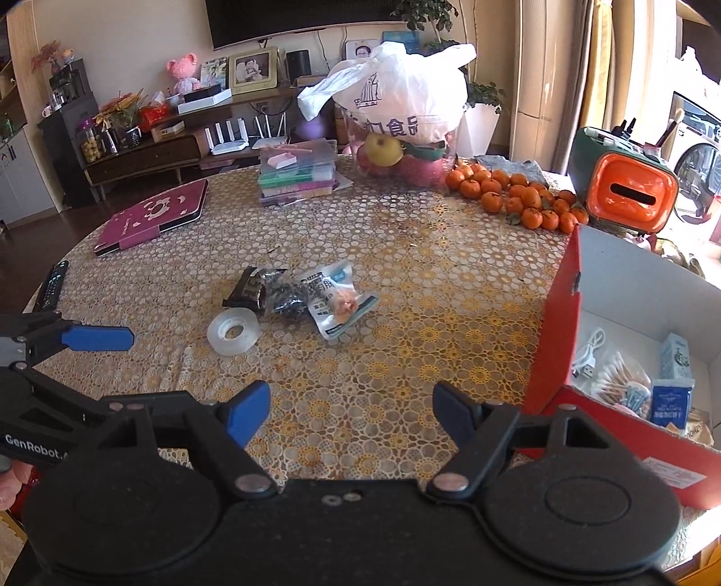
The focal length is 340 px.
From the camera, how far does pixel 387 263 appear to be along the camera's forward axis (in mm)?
422

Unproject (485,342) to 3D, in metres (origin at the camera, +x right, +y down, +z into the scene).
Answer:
(0.135, 0.035, 0.325)

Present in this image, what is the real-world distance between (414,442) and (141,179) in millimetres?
2768

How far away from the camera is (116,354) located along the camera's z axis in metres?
0.351

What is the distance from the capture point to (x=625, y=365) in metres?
0.257

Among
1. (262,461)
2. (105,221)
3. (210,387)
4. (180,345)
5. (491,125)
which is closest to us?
(262,461)

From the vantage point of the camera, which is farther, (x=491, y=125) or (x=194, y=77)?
(x=194, y=77)

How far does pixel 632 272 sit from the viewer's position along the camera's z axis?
0.269 metres

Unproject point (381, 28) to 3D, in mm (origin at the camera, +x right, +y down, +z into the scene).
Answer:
(154, -1530, 1358)

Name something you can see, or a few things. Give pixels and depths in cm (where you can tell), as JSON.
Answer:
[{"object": "red box", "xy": [559, 325]}, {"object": "table", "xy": [451, 289], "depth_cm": 38.1}]

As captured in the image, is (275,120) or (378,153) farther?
(275,120)

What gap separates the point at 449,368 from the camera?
0.309 metres

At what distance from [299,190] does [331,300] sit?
27.6 cm

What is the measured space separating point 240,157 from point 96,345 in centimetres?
181.2

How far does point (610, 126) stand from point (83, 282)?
6.114 feet

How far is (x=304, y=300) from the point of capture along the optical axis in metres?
0.348

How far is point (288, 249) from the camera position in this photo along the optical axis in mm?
460

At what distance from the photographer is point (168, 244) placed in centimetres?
51.3
